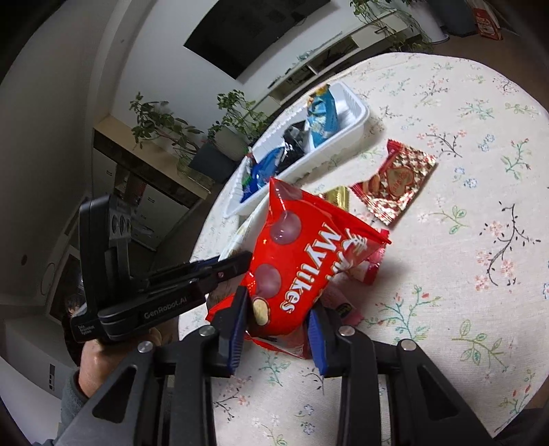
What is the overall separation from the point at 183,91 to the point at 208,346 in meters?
2.611

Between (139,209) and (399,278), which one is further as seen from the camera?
(139,209)

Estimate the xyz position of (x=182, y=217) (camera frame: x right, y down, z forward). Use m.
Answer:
(-1.620, -0.369, 3.428)

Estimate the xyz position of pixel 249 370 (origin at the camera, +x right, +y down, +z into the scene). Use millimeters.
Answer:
(-23, 119, 162)

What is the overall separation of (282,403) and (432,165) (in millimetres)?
211

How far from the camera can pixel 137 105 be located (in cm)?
170.6

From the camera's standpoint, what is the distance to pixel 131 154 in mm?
2334

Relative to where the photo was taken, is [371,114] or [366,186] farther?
[371,114]

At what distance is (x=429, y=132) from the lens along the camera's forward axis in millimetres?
135

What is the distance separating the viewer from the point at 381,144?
0.179 metres

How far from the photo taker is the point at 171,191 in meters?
2.936

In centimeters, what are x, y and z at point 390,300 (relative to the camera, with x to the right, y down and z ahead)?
(7.1, 3.8, 11.1)

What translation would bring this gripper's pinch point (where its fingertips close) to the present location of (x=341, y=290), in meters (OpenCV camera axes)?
(0.047, 0.001, 0.014)

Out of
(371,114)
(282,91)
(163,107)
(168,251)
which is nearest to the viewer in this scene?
(371,114)

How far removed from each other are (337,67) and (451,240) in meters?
1.997

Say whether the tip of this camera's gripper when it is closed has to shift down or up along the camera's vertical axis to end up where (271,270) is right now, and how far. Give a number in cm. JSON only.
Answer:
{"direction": "up", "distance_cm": 2.3}

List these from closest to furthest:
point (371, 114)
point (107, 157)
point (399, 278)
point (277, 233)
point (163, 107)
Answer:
point (277, 233) < point (399, 278) < point (371, 114) < point (163, 107) < point (107, 157)

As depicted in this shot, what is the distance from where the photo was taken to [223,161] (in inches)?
91.22

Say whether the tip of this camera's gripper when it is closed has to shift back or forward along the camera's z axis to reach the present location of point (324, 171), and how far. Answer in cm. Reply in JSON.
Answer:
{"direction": "forward", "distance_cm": 10.3}

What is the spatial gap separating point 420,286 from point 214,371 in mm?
115

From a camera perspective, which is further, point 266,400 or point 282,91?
point 282,91

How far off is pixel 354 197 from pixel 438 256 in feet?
0.315

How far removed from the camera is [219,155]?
2250 mm

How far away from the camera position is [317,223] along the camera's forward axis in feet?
0.291

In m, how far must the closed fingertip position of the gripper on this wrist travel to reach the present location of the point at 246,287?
0.033

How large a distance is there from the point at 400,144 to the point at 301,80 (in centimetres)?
202.7

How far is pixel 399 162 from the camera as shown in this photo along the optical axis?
5.01 inches
